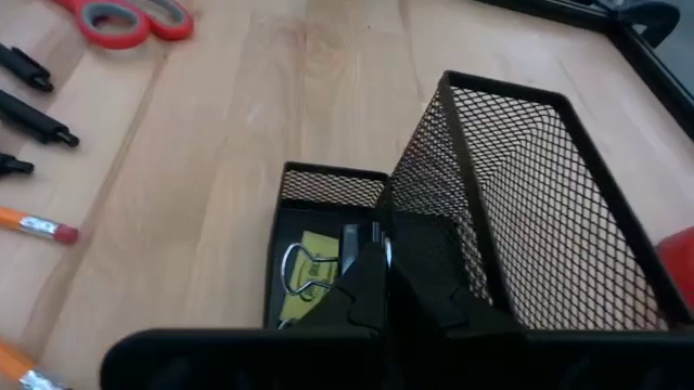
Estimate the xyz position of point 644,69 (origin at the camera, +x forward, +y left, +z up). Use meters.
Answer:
(0.395, -0.336, 0.143)

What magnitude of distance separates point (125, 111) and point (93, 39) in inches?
2.31

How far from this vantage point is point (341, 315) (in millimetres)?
63

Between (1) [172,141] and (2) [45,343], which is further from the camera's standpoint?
(1) [172,141]

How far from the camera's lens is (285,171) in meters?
0.175

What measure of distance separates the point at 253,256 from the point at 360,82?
0.518ft

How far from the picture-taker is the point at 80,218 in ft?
0.528

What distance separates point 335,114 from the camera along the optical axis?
240 millimetres

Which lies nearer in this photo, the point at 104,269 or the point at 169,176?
the point at 104,269

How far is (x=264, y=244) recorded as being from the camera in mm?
177

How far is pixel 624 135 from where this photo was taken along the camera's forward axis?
0.318m

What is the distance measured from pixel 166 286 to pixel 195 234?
27 millimetres

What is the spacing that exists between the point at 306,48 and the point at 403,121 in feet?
0.316

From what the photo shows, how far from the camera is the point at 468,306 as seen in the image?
65mm

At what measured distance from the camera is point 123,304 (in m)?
0.146

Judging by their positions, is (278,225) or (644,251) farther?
(278,225)

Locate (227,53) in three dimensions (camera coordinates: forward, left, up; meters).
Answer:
(0.246, 0.085, 0.100)
